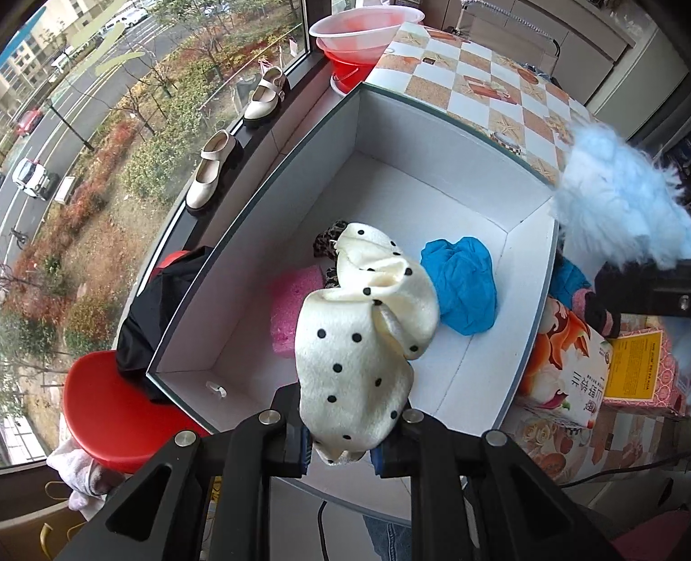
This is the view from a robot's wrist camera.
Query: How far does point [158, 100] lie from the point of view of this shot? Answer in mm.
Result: About 2134mm.
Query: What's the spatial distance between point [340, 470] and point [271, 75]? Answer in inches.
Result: About 39.5in.
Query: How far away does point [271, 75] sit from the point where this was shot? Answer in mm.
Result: About 706mm.
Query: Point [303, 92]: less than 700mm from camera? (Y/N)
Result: N.
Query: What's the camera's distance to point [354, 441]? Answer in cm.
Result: About 7.1cm.
